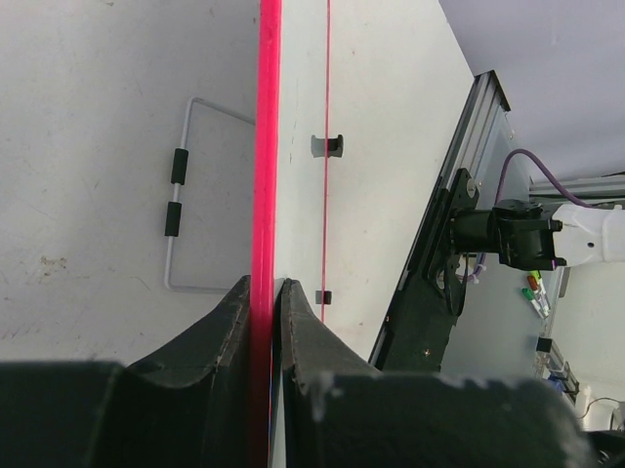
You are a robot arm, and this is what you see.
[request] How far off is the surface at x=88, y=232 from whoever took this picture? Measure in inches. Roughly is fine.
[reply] About 11 in from the camera.
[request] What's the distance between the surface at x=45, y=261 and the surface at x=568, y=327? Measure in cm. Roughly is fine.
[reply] Approximately 260 cm.
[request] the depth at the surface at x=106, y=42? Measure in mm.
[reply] Roughly 284 mm from the viewpoint.
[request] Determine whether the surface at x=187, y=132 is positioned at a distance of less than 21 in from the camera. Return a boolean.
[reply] True
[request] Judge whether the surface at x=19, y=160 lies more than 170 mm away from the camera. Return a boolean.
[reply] True
